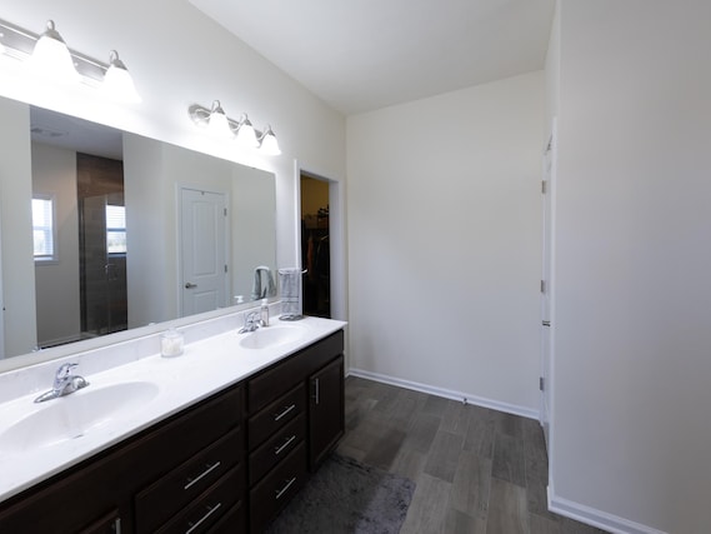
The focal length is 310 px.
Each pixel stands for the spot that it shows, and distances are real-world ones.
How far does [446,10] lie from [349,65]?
79 cm

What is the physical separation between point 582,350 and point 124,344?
2.21 meters

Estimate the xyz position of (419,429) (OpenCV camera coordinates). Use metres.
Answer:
(0.49, 1.25, 2.34)

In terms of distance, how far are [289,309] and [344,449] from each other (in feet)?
3.44

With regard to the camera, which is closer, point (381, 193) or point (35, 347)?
point (35, 347)

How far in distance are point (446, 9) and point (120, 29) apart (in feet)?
5.49

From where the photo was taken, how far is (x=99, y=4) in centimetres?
132

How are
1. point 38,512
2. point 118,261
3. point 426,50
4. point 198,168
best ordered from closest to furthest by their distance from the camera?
point 38,512, point 118,261, point 198,168, point 426,50

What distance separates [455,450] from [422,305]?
119cm

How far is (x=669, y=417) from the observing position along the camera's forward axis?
4.52ft

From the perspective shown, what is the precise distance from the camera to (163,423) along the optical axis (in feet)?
3.34

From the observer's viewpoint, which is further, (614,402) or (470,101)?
(470,101)

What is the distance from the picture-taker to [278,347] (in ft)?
5.41

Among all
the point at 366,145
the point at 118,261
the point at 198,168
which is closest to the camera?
the point at 118,261

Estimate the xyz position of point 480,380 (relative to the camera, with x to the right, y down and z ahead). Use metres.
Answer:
(1.10, 0.99, 2.66)

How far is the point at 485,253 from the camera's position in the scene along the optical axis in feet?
8.45

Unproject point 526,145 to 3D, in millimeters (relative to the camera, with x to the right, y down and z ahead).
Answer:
(1345, -951, 2384)

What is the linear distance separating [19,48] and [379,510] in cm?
253

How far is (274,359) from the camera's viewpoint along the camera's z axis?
1459mm

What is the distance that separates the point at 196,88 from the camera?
5.68 ft

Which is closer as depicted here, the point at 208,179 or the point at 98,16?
the point at 98,16

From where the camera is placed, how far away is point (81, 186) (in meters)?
1.34

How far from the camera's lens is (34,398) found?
3.65 feet
